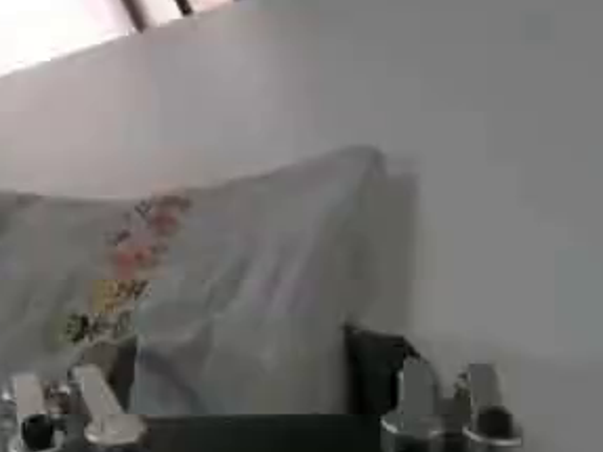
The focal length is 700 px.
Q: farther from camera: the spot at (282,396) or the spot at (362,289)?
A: spot at (362,289)
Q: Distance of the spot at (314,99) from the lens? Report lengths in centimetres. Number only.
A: 38.4
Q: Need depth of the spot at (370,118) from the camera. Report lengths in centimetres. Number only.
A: 34.4
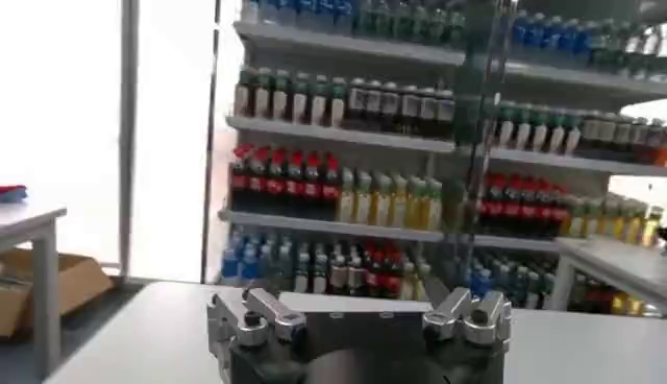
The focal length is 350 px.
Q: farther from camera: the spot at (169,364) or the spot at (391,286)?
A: spot at (391,286)
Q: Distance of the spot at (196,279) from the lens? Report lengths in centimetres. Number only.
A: 201.5
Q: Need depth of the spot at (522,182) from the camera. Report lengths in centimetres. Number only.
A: 149.7
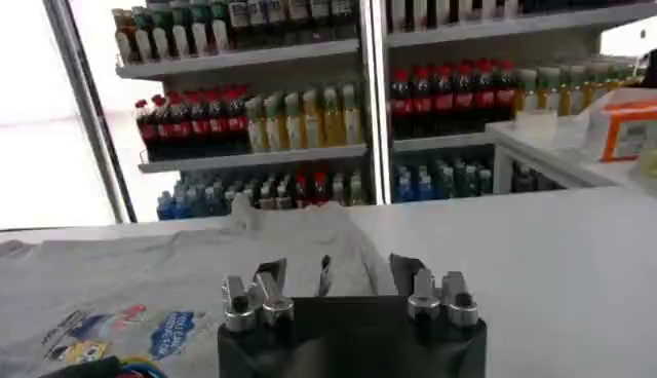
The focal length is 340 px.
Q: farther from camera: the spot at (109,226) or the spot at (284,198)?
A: spot at (284,198)
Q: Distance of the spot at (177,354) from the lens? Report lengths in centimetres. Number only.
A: 27.3
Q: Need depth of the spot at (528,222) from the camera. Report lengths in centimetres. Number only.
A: 42.5
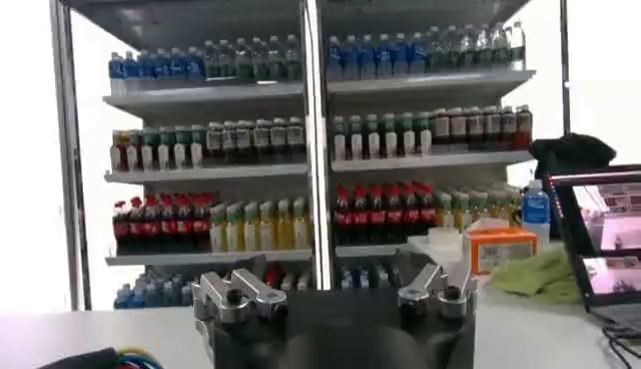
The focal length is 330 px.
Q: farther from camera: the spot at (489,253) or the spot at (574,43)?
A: spot at (574,43)
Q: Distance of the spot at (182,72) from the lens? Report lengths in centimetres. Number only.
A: 147.2
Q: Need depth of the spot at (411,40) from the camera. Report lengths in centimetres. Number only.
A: 144.5
